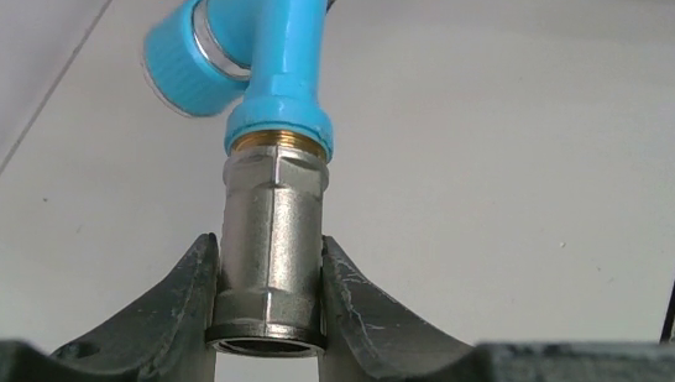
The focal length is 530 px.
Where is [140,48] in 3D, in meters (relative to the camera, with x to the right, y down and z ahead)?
(-0.254, -0.183, 0.655)

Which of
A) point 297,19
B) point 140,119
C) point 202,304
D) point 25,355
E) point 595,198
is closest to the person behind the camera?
point 25,355

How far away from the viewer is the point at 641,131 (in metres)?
0.434

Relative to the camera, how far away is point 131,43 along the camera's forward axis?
26.13 inches

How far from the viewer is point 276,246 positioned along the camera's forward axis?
12.1cm

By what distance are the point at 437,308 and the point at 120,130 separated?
41.4 centimetres

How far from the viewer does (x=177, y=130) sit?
57.7 cm

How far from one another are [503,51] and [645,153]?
5.76 inches

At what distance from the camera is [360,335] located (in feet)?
0.267

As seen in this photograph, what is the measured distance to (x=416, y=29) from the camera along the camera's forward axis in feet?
1.759

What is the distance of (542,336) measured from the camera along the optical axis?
1.289 ft

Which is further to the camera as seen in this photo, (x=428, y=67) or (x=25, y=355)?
(x=428, y=67)

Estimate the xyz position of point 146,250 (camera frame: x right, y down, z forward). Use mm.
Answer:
(-194, 60, 520)

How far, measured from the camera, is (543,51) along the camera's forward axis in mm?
487

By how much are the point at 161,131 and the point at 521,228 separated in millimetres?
385

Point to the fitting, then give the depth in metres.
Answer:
(273, 244), 0.121 metres

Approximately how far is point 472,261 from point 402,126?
140 mm

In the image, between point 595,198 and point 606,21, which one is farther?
point 606,21
